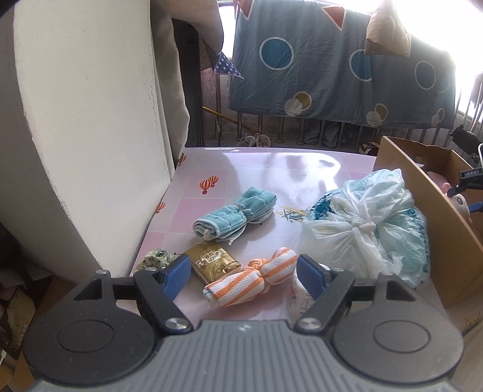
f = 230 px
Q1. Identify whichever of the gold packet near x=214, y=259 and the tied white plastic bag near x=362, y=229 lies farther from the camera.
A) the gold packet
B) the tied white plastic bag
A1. A

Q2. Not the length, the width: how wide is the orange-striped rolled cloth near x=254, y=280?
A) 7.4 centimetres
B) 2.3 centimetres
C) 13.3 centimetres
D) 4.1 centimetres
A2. D

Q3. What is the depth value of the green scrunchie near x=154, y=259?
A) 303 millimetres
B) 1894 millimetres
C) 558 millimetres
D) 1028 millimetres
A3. A

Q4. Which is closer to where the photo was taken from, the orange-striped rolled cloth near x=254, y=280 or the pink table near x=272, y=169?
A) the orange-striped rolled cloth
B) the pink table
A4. A

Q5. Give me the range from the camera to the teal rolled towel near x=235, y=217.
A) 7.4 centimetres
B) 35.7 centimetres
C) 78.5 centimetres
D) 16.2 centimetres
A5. B

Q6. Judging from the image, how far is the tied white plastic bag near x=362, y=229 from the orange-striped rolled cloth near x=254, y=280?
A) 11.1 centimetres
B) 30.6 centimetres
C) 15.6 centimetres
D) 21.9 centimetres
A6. C

